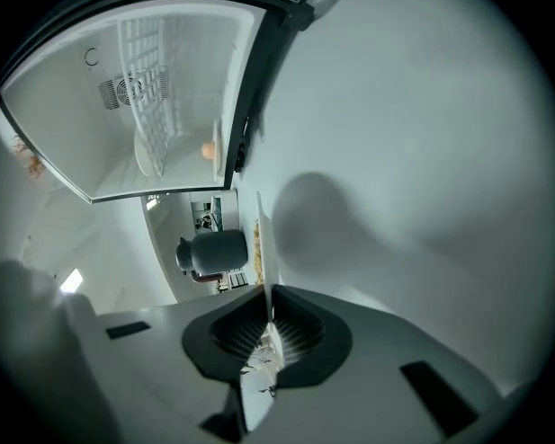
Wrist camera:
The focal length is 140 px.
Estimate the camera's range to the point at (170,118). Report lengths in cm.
28
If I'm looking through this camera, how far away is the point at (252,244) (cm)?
36
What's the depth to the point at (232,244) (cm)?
40
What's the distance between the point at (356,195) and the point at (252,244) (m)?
0.31
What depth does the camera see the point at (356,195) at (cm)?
9
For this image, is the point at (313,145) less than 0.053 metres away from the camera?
no
